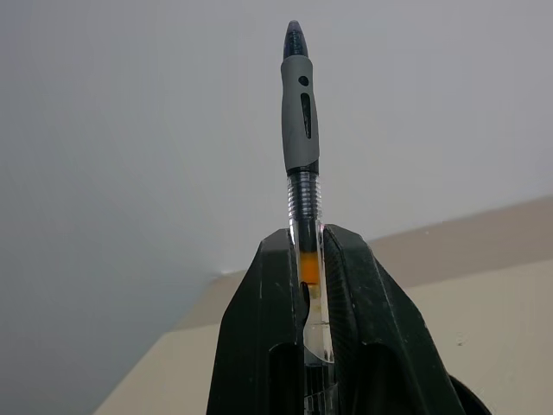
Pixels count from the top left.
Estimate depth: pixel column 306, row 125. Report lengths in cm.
11

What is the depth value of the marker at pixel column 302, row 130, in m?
0.11

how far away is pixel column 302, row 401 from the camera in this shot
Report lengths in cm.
6

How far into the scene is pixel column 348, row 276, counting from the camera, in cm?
7

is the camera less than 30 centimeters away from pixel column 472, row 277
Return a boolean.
False

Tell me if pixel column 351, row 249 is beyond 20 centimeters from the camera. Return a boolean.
False

